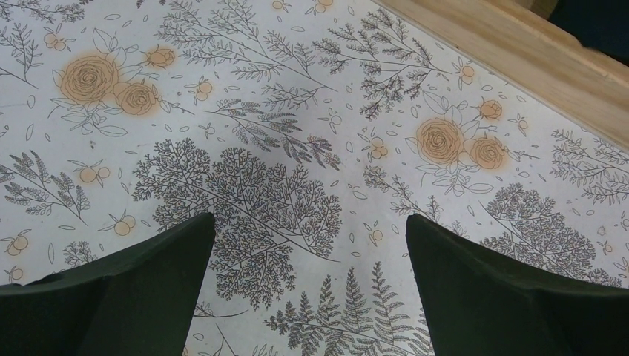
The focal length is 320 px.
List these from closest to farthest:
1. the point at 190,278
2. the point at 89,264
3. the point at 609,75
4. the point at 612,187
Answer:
the point at 89,264, the point at 190,278, the point at 609,75, the point at 612,187

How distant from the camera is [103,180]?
8.97 inches

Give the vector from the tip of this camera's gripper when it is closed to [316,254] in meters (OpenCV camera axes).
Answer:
(0.003, 0.033, 0.078)

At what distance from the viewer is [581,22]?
0.224 metres

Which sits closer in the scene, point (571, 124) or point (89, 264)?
point (89, 264)

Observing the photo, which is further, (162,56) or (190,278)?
(162,56)

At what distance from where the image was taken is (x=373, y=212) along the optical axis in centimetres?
23.8

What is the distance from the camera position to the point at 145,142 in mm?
237

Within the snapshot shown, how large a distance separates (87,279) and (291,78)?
215 mm

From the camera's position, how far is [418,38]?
276mm

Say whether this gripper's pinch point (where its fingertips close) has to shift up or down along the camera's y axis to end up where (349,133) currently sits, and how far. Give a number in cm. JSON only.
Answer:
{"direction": "up", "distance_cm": 5.7}

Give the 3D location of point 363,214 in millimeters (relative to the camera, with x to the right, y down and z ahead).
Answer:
(36, 25, 237)

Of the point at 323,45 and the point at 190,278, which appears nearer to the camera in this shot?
the point at 190,278

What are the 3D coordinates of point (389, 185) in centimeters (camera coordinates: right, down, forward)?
(5.6, 0.4, 24.3)

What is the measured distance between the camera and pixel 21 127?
0.760ft

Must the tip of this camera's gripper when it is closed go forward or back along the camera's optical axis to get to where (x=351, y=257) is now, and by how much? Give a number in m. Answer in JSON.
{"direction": "forward", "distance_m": 0.080}

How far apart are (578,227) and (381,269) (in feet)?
0.534

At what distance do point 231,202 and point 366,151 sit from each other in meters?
0.108

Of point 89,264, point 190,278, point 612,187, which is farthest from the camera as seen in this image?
point 612,187

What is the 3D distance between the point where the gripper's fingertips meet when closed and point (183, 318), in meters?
0.064

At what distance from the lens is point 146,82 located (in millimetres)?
247

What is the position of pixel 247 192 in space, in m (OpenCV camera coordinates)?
(-0.050, 0.009, 0.234)

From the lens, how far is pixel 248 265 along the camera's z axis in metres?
0.222

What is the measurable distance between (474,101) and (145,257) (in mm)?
267

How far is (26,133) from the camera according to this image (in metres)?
0.231

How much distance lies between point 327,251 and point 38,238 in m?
0.198

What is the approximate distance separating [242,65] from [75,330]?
229 millimetres
